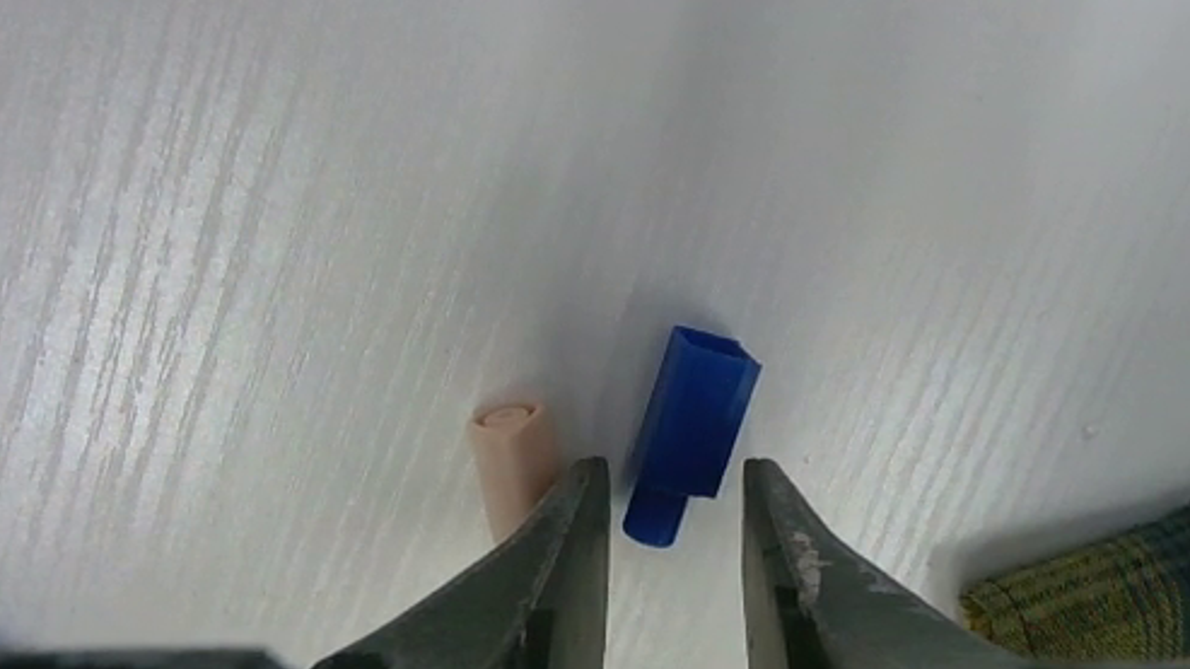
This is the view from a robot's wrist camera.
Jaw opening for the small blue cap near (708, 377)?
14 mm
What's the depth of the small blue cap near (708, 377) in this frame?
139 mm
